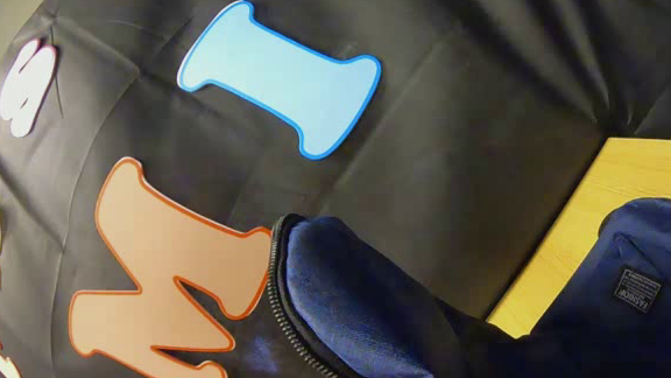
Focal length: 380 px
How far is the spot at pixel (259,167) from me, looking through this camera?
about 47.0 centimetres
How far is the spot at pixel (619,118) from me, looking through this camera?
about 44.8 centimetres
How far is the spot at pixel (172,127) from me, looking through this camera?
about 46.3 centimetres
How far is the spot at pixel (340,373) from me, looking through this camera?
about 10.5 centimetres
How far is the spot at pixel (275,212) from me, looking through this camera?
about 47.3 centimetres
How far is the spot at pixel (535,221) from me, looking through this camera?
about 48.8 centimetres
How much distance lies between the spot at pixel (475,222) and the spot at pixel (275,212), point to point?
about 27.2 centimetres
